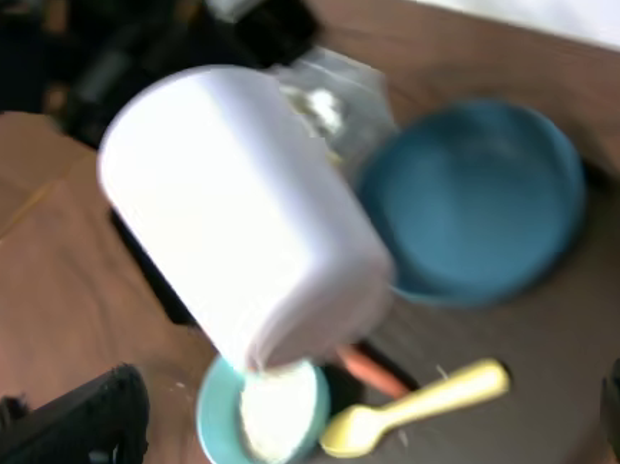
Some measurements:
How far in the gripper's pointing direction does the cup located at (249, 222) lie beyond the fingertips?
0.049 m
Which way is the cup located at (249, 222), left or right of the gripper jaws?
left
